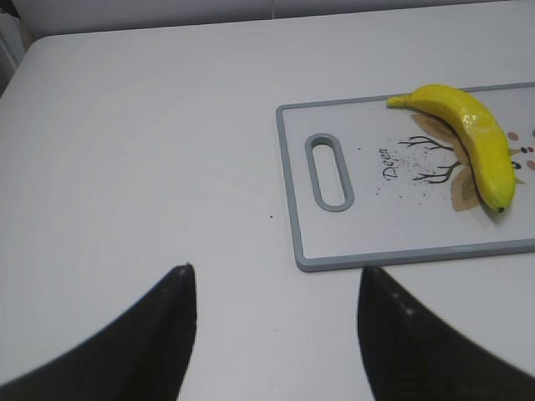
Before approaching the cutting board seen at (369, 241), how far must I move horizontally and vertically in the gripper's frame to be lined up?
The alignment correction needed for the cutting board seen at (369, 241) in the gripper's frame is 3.5 inches to the right and 4.3 inches down.
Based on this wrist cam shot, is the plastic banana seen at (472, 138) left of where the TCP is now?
No
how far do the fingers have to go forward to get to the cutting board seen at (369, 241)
That'd be 9.6 inches.
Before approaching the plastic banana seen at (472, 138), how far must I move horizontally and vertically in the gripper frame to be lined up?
Move the gripper 8.1 inches to the right and 1.1 inches down.
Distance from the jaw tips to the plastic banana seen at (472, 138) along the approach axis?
About 12.5 inches, forward only.
